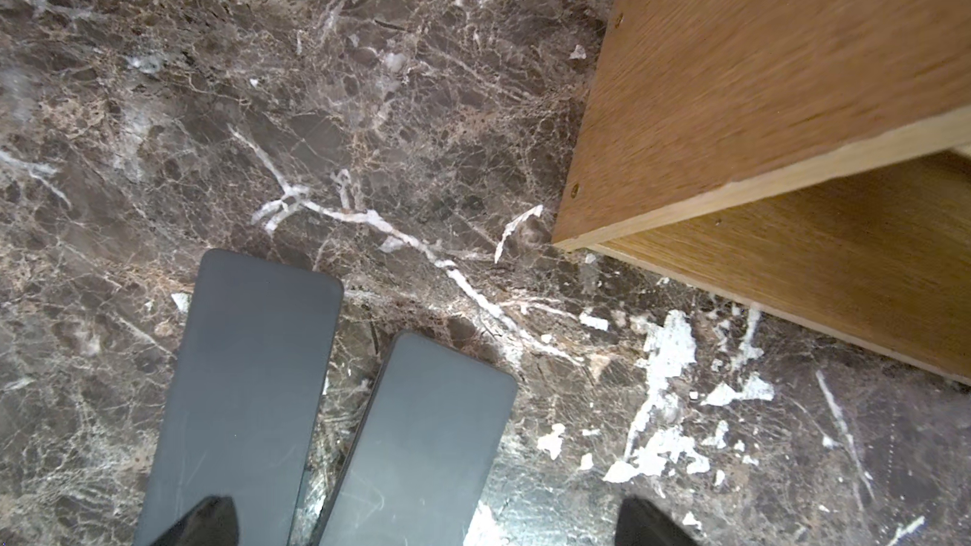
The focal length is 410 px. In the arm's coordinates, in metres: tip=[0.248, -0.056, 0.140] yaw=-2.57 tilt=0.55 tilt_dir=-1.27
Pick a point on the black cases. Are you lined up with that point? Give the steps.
Black cases: at (240, 398)
Where the gripper would land: (390, 413)
Error right in the picture ≈ -0.069 m
Error up in the picture ≈ 0.009 m
Picture right, in the arm's axes = (cos(yaw), sin(yaw)) = (cos(-2.57), sin(-2.57)) = (-0.841, -0.541)
Picture up, in the arm's axes = (-sin(yaw), cos(yaw)) = (0.541, -0.841)
Move = error right × picture right + error up × picture up = -0.069 × (-0.841, -0.541) + 0.009 × (0.541, -0.841) = (0.063, 0.030) m
Goal = tip + move = (0.248, -0.056) + (0.063, 0.030) = (0.311, -0.026) m
Distance to move = √(0.063² + 0.030²) = 0.070 m
Lined up (within 0.02 m)? 0.070 ≥ 0.02, so no
